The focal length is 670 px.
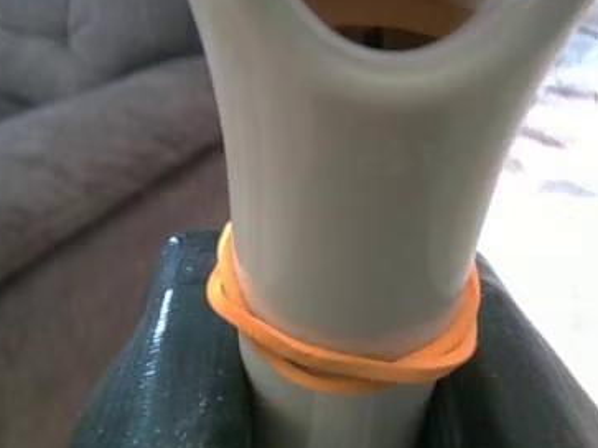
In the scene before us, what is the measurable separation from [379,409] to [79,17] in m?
0.99

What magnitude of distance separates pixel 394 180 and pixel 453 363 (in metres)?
0.02

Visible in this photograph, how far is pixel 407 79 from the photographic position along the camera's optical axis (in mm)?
67

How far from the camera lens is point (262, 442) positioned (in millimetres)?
70

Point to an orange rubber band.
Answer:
(345, 364)

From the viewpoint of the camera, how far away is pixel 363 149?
71 millimetres

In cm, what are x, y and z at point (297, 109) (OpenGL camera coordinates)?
(0.0, 1.2, -7.0)

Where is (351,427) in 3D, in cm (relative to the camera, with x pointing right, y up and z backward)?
(0.5, -2.0, -6.5)

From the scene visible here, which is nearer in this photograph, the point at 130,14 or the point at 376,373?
the point at 376,373

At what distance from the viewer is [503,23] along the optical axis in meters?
0.07

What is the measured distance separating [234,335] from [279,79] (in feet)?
0.09

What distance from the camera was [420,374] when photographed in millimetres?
62

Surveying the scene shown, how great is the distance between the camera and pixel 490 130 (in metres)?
0.07

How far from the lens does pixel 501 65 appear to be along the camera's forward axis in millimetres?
68

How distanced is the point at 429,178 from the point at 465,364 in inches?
0.77

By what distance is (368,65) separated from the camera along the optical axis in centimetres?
6.8
